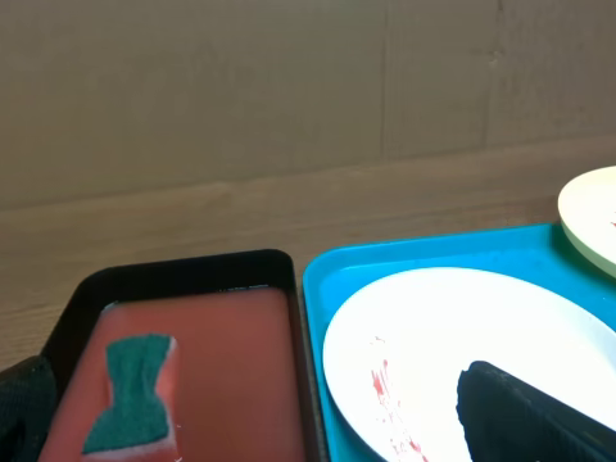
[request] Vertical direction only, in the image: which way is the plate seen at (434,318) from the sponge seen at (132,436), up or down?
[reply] Up.
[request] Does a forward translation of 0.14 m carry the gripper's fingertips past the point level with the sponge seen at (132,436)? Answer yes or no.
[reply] Yes.
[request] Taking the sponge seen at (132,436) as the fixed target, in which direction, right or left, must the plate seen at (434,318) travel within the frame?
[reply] Left.
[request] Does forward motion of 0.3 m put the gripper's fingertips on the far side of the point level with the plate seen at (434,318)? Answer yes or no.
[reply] Yes.
